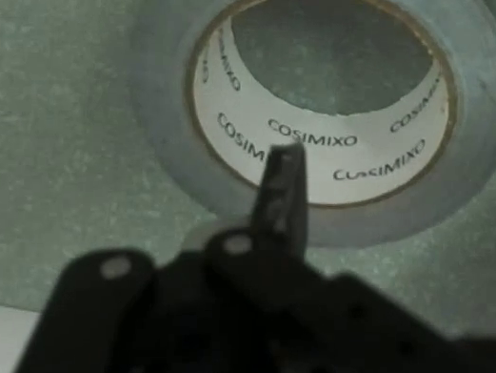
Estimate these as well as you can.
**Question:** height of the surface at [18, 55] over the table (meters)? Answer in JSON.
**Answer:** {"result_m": 0.000}

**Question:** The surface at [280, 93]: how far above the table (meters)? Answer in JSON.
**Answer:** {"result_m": 0.000}

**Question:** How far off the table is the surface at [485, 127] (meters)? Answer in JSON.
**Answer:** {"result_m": 0.051}

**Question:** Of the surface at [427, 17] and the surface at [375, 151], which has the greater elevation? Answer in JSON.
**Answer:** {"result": "surface at [427, 17]"}

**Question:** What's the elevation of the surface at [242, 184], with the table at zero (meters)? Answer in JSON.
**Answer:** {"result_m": 0.051}

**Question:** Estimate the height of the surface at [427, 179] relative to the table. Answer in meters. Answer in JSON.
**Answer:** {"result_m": 0.053}

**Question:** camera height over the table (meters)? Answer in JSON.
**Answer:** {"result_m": 0.225}

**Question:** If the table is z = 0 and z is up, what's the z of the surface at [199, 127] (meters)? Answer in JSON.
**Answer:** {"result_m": 0.049}

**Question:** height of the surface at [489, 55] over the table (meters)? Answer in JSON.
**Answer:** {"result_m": 0.051}

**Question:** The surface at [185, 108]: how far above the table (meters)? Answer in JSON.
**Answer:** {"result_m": 0.051}

